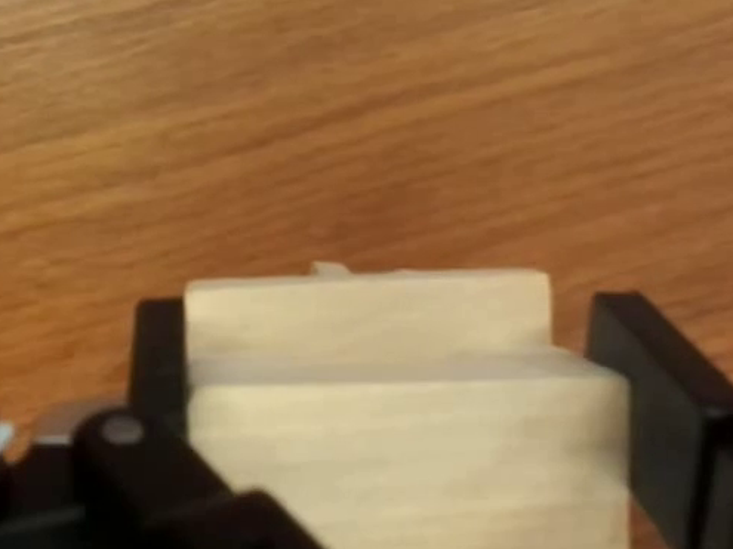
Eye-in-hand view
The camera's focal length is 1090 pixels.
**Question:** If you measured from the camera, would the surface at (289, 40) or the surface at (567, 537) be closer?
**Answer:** the surface at (567, 537)

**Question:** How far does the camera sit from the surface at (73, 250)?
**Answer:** approx. 22 centimeters

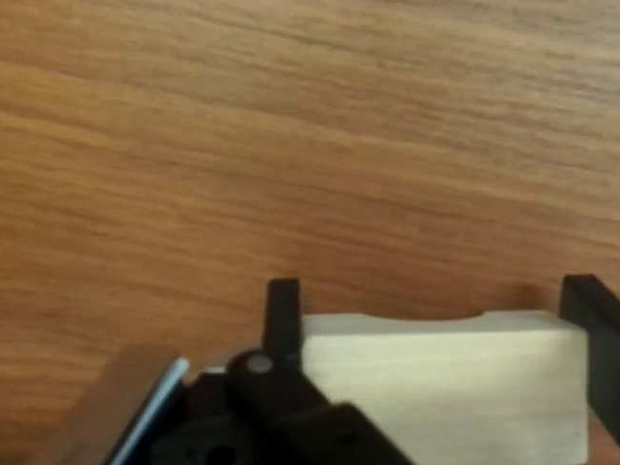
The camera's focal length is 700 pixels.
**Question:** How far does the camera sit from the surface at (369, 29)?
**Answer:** approx. 18 centimeters

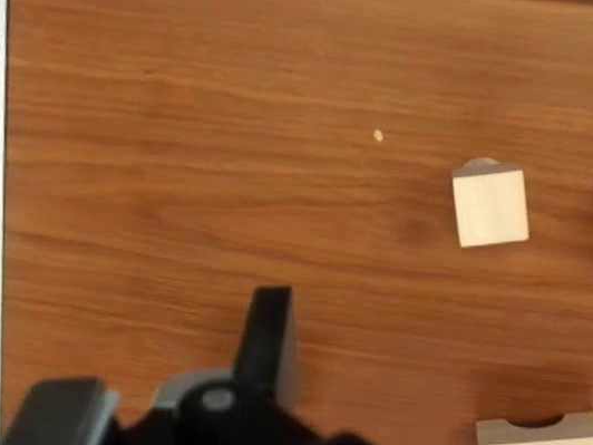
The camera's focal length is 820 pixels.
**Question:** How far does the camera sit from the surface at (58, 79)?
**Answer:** approx. 43 centimeters

